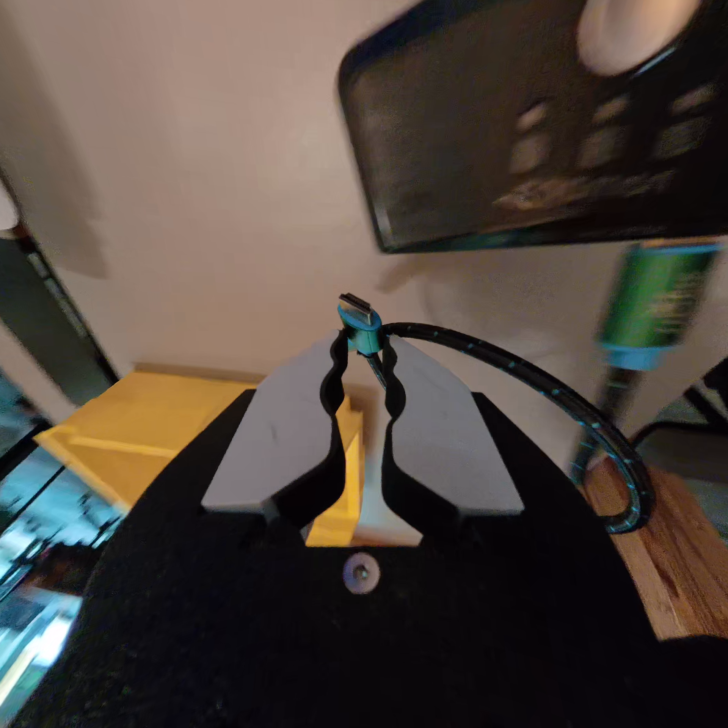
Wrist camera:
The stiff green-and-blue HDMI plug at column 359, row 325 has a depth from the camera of thirteen centimetres.
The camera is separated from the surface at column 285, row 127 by nineteen centimetres.
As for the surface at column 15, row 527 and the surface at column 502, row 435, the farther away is the surface at column 15, row 527.
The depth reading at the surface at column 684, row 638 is nineteen centimetres.
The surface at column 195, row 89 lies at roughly eighteen centimetres from the camera.
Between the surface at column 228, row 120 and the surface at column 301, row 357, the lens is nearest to the surface at column 301, row 357.
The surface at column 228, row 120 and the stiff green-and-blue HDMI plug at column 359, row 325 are seventeen centimetres apart.
